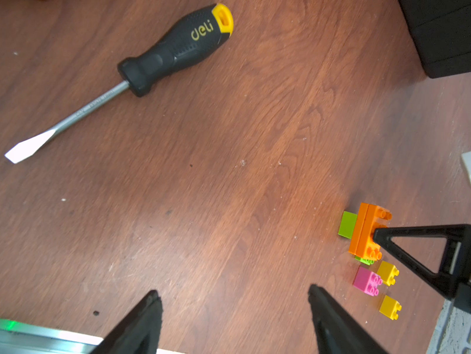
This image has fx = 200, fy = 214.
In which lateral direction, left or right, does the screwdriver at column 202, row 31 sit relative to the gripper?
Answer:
left
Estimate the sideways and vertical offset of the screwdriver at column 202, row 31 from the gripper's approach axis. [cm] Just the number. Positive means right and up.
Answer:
-2.5, 11.2
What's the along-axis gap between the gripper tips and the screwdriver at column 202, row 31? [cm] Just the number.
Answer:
10.2
